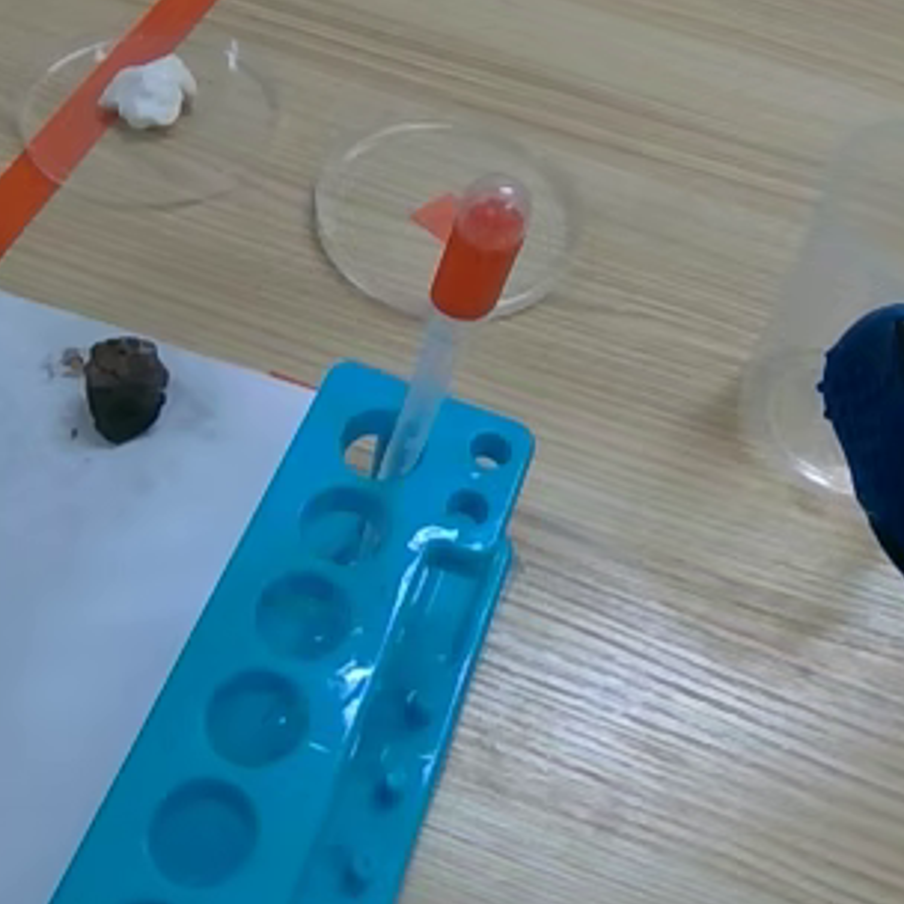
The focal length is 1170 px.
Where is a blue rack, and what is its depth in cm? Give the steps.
Location: (307, 709)
Opposite edges: (168, 683), (420, 816)
Size in the image = √((420 − 168)² + (816 − 683)²) = 285 px
Real size ≈ 5.7 cm
Distance = focal length × real size / size in the image = 1170 × 5.7 / 285 = 23.4 cm
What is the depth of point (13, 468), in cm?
32.4
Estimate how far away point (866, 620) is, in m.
0.330
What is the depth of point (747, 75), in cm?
48.3
